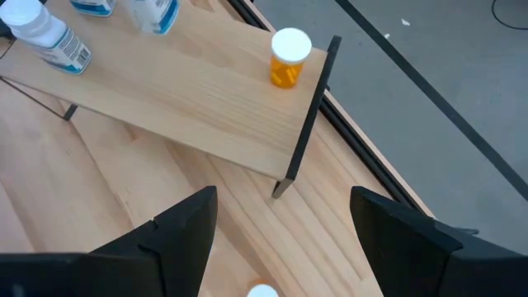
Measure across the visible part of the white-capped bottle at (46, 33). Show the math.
True size ≈ 4.3 cm
Endpoints: (33, 48), (58, 20)
Size in the image = √((58 − 33)² + (48 − 20)²) = 38 px
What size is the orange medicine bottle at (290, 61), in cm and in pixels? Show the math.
True size ≈ 7.3 cm
Endpoints: (289, 88), (292, 28)
Size in the image = √((292 − 289)² + (88 − 28)²) = 60 px
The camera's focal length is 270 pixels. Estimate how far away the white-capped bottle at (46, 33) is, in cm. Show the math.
Depth = focal length × true size ÷ size in the image = 270 × 4.3 ÷ 38 = 30.6 cm
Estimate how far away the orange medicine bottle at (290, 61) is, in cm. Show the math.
Depth = focal length × true size ÷ size in the image = 270 × 7.3 ÷ 60 = 32.9 cm
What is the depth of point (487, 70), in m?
1.615
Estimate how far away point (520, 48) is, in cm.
167.9
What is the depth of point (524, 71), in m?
1.631
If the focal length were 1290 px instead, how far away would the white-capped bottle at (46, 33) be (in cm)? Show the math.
Depth = focal length × true size ÷ size in the image = 1290 × 4.3 ÷ 38 = 146.0 cm
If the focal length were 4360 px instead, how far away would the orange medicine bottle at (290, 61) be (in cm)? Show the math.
Depth = focal length × true size ÷ size in the image = 4360 × 7.3 ÷ 60 = 530.5 cm
